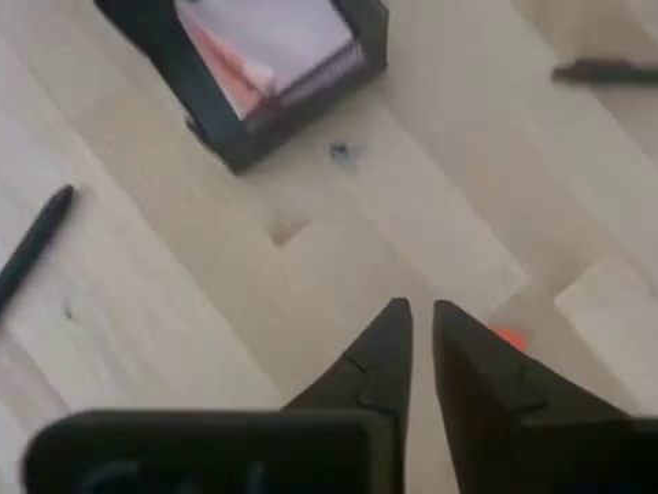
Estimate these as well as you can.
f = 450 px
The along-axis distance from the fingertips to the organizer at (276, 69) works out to 148 millimeters.
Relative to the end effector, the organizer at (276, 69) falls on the left.
